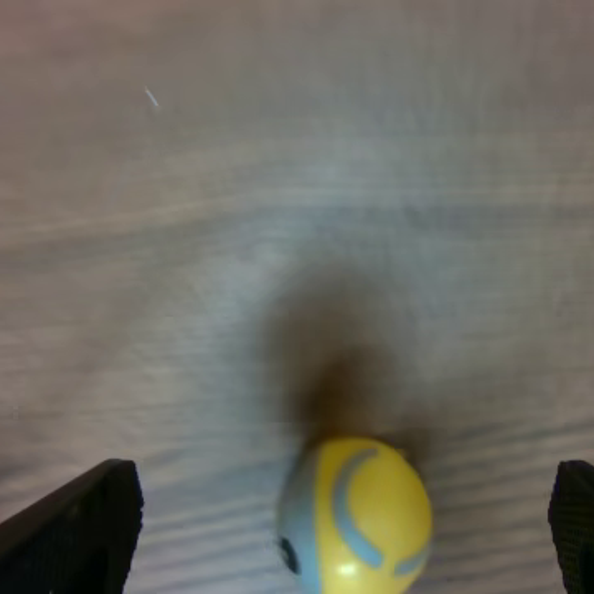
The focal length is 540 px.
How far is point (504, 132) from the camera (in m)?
0.225
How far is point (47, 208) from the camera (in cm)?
22.8
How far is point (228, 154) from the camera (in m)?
0.227
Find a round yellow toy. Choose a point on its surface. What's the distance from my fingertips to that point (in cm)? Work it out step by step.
Where the fingertips would meet: pixel (335, 491), depth ≈ 9.5 cm
Round yellow toy: pixel (353, 504), depth ≈ 17.4 cm
Ahead = object depth - fingertip depth = 17.4 - 9.5 = 7.9 cm
Right of the fingertips ≈ 0.6 cm
Down from the fingertips ≈ 3.3 cm
Distance = √(ahead² + right² + down²) = √(7.9² + 0.6² + 3.3²) = 8.6 cm
